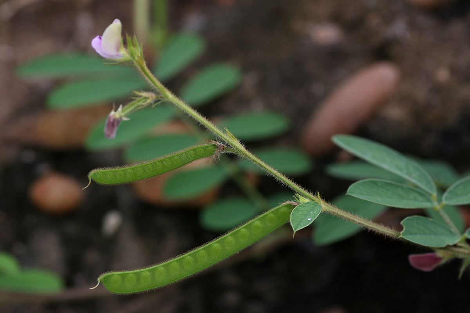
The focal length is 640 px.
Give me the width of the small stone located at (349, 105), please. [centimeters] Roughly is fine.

My estimate is 1 cm.

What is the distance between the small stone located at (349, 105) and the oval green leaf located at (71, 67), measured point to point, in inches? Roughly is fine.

Approximately 3 in.

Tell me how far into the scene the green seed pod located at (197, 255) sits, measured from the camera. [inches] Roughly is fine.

Looks like 4 in.

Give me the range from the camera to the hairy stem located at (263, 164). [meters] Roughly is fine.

The hairy stem located at (263, 164) sits about 0.11 m away.

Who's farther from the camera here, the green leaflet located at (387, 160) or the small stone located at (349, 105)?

The small stone.

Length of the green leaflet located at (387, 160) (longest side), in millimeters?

I make the green leaflet located at (387, 160) about 23 mm.

